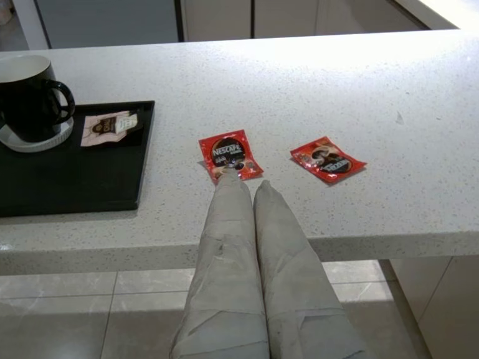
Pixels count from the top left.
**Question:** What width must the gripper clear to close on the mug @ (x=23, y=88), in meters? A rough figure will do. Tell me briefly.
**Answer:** 0.09 metres, roughly.

